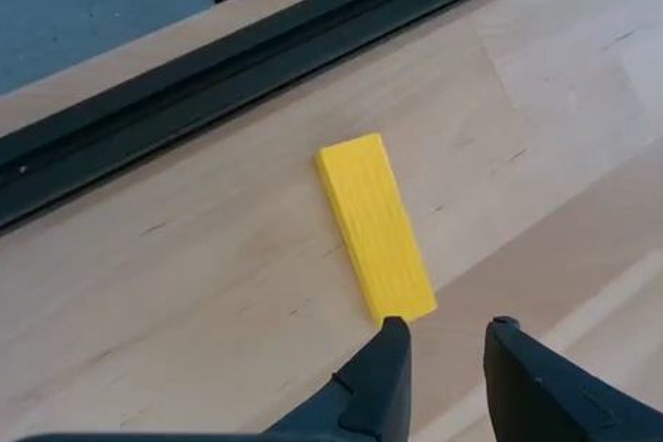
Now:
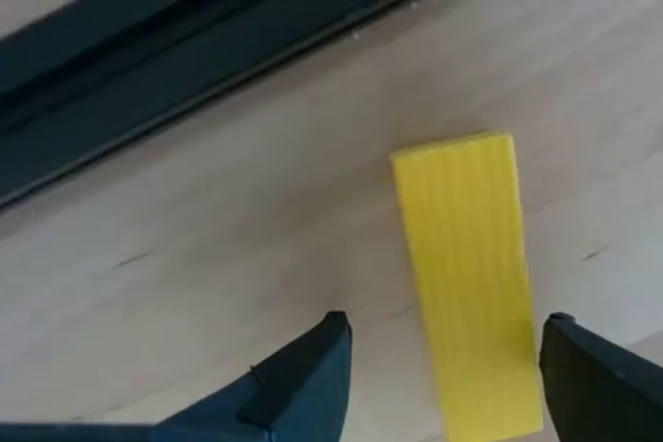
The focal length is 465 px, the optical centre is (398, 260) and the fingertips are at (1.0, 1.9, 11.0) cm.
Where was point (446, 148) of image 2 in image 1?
[348, 143]
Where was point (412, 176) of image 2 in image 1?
[331, 161]
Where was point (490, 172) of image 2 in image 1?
[372, 155]
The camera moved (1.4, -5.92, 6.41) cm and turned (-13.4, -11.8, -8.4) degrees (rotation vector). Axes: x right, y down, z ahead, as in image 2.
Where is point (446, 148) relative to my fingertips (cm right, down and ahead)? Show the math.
Same point in image 1: (348, 143)
Lens distortion: small
Without the rotation = (348, 143) rotated by (13.4, 11.8, 8.4) degrees = (472, 18)
Parallax in y = 18 - 148 = -130 px
Pixels from centre = 18 - 260 = -242 px
Depth = (focal length × move down - pixels from centre × move ahead) / parallax = (465 × (-5.92) - (-242) × 6.41) / (-130) = (-2752.8 - (-1551.22)) / (-130) = -1201.58 / (-130) = 9.2 cm
Right of the camera = (x - centre x) × depth / focal length = (446 - 398) × 9.2 / 465 = 0.9 cm
Down from the camera = (y - centre y) × depth / focal length = (148 - 260) × 9.2 / 465 = -2.2 cm
From the fingertips = (right, down, depth) - fingertips = (0.9, -2.2, 9.2) - (1.0, 1.9, 11.0) = (-0.1, -4.1, -1.8) cm
Between the fingers? no
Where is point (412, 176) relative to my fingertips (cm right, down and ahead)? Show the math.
Same point in image 1: (331, 161)
Lens distortion: small
Without the rotation = (331, 161) rotated by (13.4, 11.8, 8.4) degrees = (451, 38)
Parallax in y = 38 - 176 = -138 px
Pixels from centre = 38 - 260 = -222 px
Depth = (focal length × move down - pixels from centre × move ahead) / parallax = (465 × (-5.92) - (-222) × 6.41) / (-138) = (-2752.8 - (-1423.02)) / (-138) = -1329.78 / (-138) = 9.6 cm
Right of the camera = (x - centre x) × depth / focal length = (412 - 398) × 9.6 / 465 = 0.3 cm
Down from the camera = (y - centre y) × depth / focal length = (176 - 260) × 9.6 / 465 = -1.7 cm
From the fingertips = (right, down, depth) - fingertips = (0.3, -1.7, 9.6) - (1.0, 1.9, 11.0) = (-0.7, -3.6, -1.4) cm
Between the fingers? no
